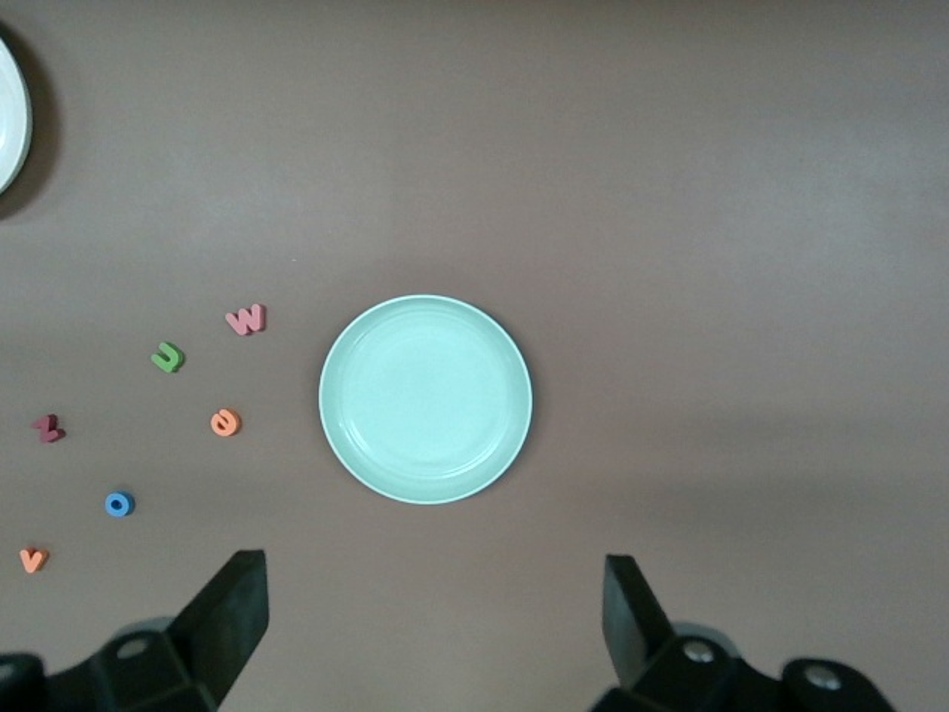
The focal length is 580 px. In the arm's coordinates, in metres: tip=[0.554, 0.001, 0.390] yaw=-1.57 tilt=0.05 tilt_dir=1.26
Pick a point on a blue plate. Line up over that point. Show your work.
Blue plate: at (423, 381)
Going straight down, the gripper lands at: (482, 379)
Offset right in the picture ≈ -0.056 m
Offset up in the picture ≈ -0.002 m
Picture right, in the arm's axes = (cos(yaw), sin(yaw)) = (cos(-1.57), sin(-1.57)) = (0.001, -1.000)
Picture up, in the arm's axes = (-sin(yaw), cos(yaw)) = (1.000, 0.001)
Move = offset right × picture right + offset up × picture up = -0.056 × (0.001, -1.000) + (-0.002) × (1.000, 0.001) = (-0.002, 0.056) m
Goal = tip + move = (0.554, 0.001) + (-0.002, 0.056) = (0.552, 0.057) m
Length of the move = √((-0.002)² + 0.056²) = 0.056 m
Lined up before moving (within 0.02 m)? 0.056 ≥ 0.02, so no
